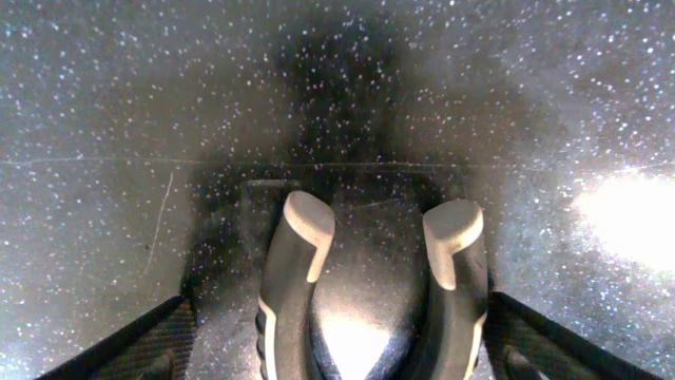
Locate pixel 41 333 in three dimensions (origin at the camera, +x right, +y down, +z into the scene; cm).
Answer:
(-8.5, 4.2, 10.0)

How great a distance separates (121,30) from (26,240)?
0.203ft

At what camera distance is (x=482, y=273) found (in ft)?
0.263

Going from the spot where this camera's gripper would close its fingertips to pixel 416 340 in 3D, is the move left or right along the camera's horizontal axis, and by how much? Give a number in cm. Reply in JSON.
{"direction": "right", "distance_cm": 2.5}

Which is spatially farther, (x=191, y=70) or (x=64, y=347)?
(x=64, y=347)

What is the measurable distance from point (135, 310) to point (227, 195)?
0.153ft

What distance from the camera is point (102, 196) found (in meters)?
0.087

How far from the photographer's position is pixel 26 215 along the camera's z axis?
0.289 feet

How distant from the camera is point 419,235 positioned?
0.296 feet

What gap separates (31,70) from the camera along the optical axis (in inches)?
3.01

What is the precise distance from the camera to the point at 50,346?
0.334 feet

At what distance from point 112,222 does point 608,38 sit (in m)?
0.128

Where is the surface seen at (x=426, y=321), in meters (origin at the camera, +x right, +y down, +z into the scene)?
(0.023, 0.031, 0.081)

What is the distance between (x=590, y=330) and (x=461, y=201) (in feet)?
0.216

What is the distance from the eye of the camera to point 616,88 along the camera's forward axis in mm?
80

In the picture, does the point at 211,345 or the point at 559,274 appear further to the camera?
the point at 559,274

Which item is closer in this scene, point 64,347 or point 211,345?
point 211,345

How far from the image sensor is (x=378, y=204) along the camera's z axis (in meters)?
0.089

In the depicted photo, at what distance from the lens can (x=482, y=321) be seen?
3.25 inches

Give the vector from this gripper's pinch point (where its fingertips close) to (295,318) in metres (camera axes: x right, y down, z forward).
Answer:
(-0.009, -0.005, -0.013)

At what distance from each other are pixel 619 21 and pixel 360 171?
0.066 metres

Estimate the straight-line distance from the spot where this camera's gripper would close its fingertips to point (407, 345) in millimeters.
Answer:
26

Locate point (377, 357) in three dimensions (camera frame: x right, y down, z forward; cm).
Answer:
(1.4, 5.0, 10.3)

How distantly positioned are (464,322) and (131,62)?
0.098 m
